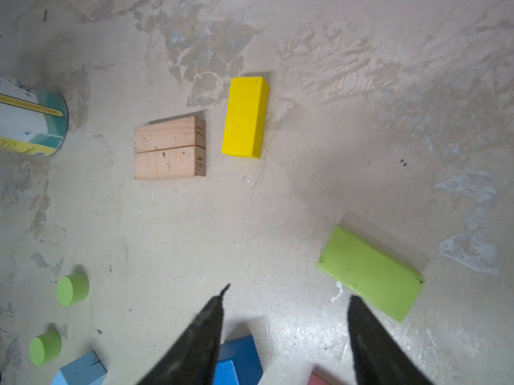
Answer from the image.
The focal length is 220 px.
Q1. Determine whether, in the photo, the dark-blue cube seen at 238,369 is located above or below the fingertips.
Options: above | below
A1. below

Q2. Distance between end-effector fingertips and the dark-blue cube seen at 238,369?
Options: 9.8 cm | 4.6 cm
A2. 9.8 cm

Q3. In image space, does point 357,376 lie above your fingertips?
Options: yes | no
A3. no

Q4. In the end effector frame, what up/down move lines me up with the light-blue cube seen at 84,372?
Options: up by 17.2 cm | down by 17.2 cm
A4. down by 17.2 cm

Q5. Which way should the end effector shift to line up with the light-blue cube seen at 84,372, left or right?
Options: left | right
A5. left

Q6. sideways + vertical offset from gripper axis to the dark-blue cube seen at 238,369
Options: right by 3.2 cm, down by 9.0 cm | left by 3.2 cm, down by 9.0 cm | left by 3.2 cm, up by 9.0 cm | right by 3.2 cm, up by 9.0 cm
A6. left by 3.2 cm, down by 9.0 cm

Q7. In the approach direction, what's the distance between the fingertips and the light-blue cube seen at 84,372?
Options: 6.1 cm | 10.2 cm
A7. 6.1 cm

